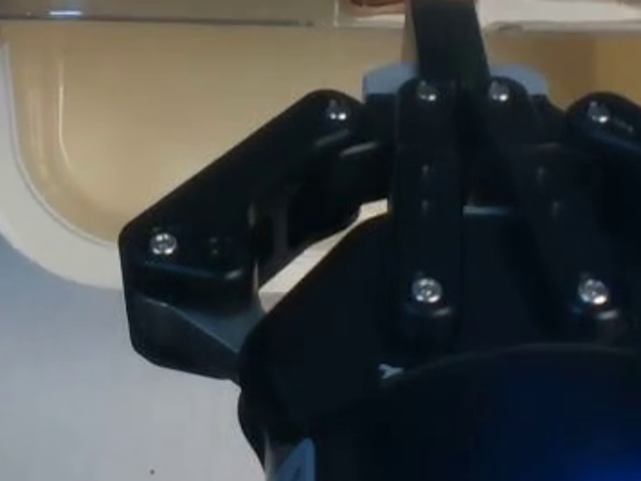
What depth would a depth sensor at the camera report for the surface at x=143, y=15?
14.0 inches
Less than 40 inches between the lens and the surface at x=560, y=62?
Yes
Give an estimate of the distance between the surface at x=143, y=15 and the surface at x=560, y=62.
12.2 inches
